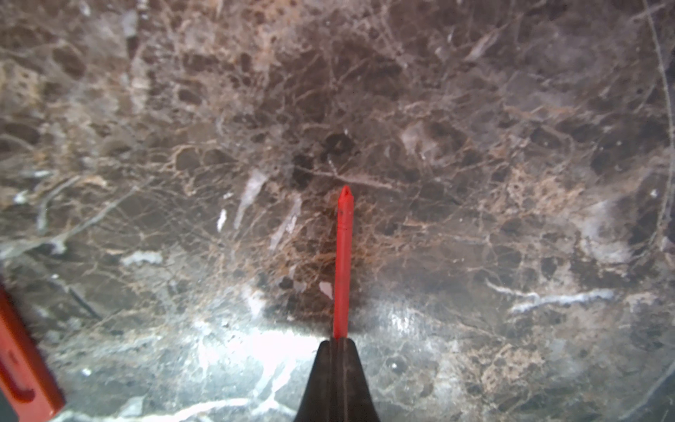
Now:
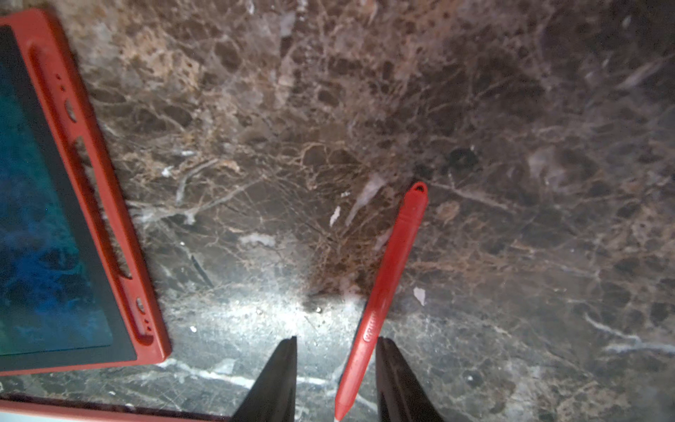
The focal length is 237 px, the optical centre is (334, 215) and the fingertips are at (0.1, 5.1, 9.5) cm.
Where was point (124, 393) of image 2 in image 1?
out of view
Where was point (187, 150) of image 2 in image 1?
[41, 170]
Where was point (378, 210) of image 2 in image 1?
[265, 207]
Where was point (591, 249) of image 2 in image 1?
[477, 216]
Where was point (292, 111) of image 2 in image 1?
[153, 114]
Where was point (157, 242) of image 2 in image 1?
[24, 280]
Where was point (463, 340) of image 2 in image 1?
[378, 327]
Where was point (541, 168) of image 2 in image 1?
[415, 144]
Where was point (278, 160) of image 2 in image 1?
[148, 168]
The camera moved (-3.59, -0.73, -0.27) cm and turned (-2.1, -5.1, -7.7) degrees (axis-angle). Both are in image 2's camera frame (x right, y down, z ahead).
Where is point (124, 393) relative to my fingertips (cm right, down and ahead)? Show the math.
In image 1: out of view, so can't triangulate
Depth ≈ 12.9 cm
Right of the camera ≈ -11.5 cm
Down from the camera ≈ 9.1 cm
From the fingertips = (right, down, depth) − fingertips = (-11.5, 9.1, 12.9) − (0.1, 5.1, 9.5) = (-11.6, 4.0, 3.4) cm
If I closed now, would that point be between the fingertips? no
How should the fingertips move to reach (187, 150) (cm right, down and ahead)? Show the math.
In image 1: (41, 170)
Lens distortion: small
Corrected for the turn = (41, 170) rotated by (2.1, 5.1, 7.7) degrees = (95, 131)
Disparity in x = 95 − 187 = -92 px
Pixels from centre = 95 − 334 = -239 px
Depth = (focal length × move right − pixels from centre × move ahead) / disparity = (237 × (-3.59) − (-239) × (-0.27)) / (-92) = (-850.83 − 64.53) / (-92) = -915.36 / (-92) = 9.9 cm
Right of the camera ≈ -6.2 cm
Down from the camera ≈ -2.5 cm
From the fingertips = (right, down, depth) − fingertips = (-6.2, -2.5, 9.9) − (0.1, 5.1, 9.5) = (-6.3, -7.6, 0.4) cm
If I closed now, would that point be between the fingertips? no
